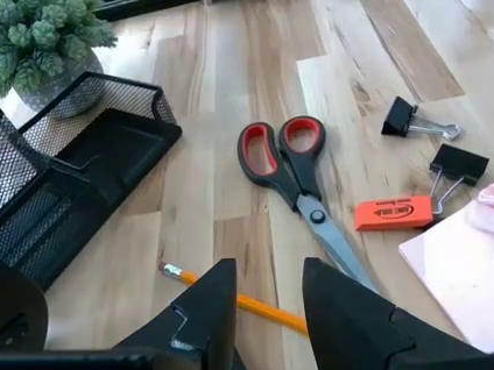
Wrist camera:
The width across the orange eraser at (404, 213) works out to 2.0 cm.
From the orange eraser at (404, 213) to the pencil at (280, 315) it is 10.5 cm.
